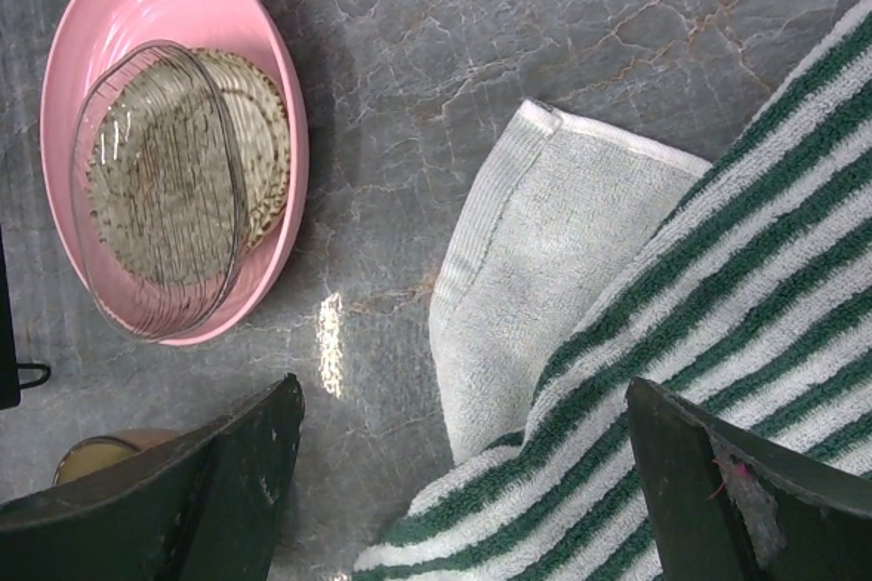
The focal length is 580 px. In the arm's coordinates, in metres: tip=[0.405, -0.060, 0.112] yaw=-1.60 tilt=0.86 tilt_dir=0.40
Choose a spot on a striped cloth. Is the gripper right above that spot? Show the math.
Striped cloth: pixel (785, 300)
Going straight down, the gripper lands at: (545, 355)
Offset right in the picture ≈ 0.076 m
Offset up in the picture ≈ 0.021 m
Picture right, in the arm's axes = (cos(yaw), sin(yaw)) = (cos(-1.60), sin(-1.60)) = (-0.029, -1.000)
Picture up, in the arm's axes = (-sin(yaw), cos(yaw)) = (1.000, -0.029)
Move = offset right * picture right + offset up * picture up = 0.076 * (-0.029, -1.000) + 0.021 * (1.000, -0.029) = (0.019, -0.077) m
Goal = tip + move = (0.405, -0.060) + (0.019, -0.077) = (0.424, -0.137) m
Distance to move = sqrt(0.019^2 + (-0.077)^2) = 0.079 m
Lined up (within 0.02 m)? 0.079 >= 0.02, so no
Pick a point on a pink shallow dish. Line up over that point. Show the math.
Pink shallow dish: pixel (133, 2)
Going straight down, the gripper lands at: (545, 355)
Offset right in the picture ≈ -0.233 m
Offset up in the picture ≈ 0.171 m
Picture right, in the arm's axes = (cos(yaw), sin(yaw)) = (cos(-1.60), sin(-1.60)) = (-0.029, -1.000)
Picture up, in the arm's axes = (-sin(yaw), cos(yaw)) = (1.000, -0.029)
Move = offset right * picture right + offset up * picture up = -0.233 * (-0.029, -1.000) + 0.171 * (1.000, -0.029) = (0.178, 0.228) m
Goal = tip + move = (0.405, -0.060) + (0.178, 0.228) = (0.583, 0.168) m
Distance to move = sqrt(0.178^2 + 0.228^2) = 0.289 m
Lined up to begin with (within 0.02 m)? 0.289 >= 0.02, so no
